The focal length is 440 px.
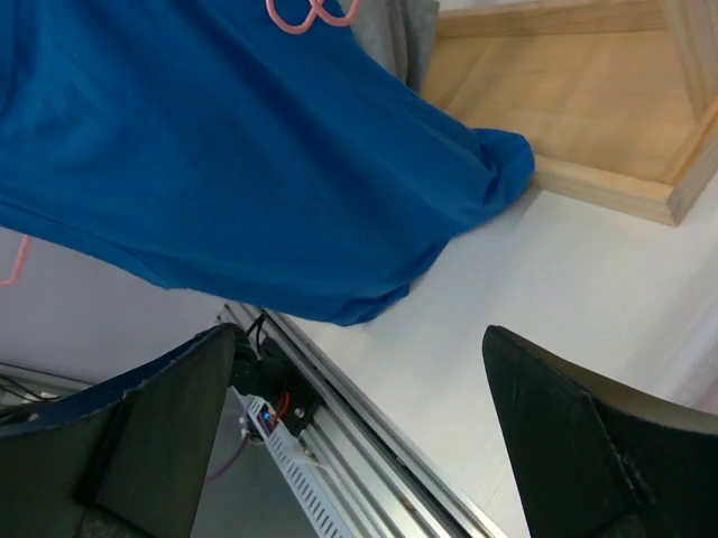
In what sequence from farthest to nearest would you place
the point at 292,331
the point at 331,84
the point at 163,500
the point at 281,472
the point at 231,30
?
the point at 292,331 → the point at 281,472 → the point at 331,84 → the point at 231,30 → the point at 163,500

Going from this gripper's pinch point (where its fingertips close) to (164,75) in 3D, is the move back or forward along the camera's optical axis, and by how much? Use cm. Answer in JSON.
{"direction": "forward", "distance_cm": 19.1}

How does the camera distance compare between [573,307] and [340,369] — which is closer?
[573,307]

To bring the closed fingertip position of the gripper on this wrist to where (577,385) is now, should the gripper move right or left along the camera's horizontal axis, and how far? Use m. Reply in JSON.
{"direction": "right", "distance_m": 0.046}

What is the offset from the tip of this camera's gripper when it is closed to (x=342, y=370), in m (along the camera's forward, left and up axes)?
(0.477, 0.028, -0.118)

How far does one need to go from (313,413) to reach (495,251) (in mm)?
336

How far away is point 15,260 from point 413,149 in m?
0.688

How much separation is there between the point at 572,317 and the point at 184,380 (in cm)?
41.8

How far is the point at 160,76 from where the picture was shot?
1.114 ft

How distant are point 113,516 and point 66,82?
13.90 inches

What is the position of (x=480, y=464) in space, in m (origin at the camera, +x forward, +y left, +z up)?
(0.441, -0.118, -0.193)

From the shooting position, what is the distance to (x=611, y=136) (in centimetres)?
48.4

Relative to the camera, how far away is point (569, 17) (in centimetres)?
56.2

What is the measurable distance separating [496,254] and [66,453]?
51.1 cm

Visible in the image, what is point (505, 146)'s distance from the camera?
499 mm

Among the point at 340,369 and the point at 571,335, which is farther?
the point at 340,369

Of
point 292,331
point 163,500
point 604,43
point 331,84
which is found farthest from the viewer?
point 292,331

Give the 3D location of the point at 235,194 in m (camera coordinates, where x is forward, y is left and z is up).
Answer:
(0.414, 0.121, 0.075)

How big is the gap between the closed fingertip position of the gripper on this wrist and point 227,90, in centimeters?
29.6

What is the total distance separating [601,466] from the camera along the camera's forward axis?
0.077 meters

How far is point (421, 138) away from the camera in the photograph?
447 mm

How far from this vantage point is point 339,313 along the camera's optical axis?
1.945 feet

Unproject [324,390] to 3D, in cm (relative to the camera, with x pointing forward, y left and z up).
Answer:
(63.5, 5.6, -16.9)

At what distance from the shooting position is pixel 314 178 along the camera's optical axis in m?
0.440

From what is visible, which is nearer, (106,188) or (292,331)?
(106,188)

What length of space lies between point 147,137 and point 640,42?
1.791 ft

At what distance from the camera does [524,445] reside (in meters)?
0.113
